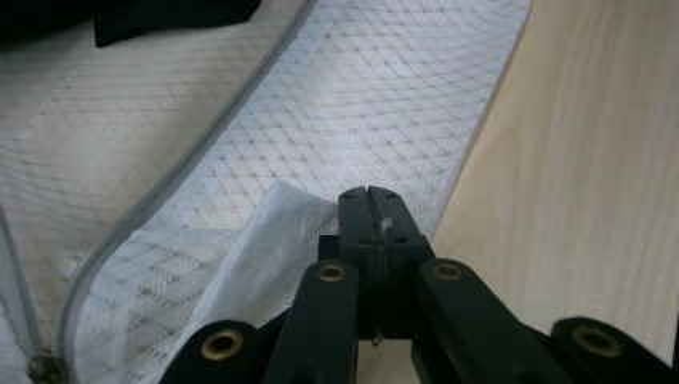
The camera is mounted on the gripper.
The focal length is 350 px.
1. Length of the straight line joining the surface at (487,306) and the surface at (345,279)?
0.027m
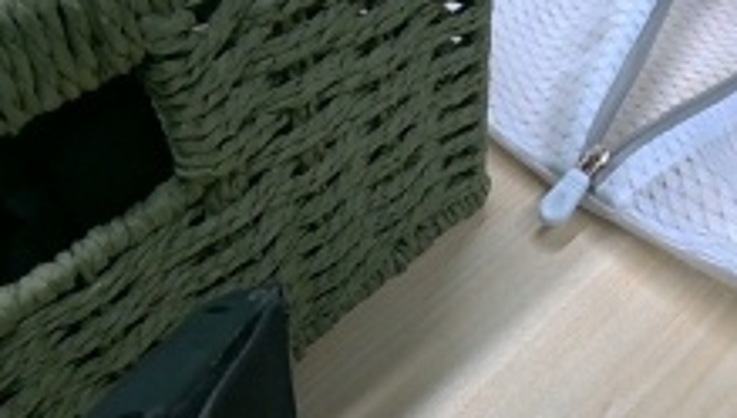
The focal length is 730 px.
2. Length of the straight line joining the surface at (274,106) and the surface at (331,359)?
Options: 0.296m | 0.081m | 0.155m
0.081m
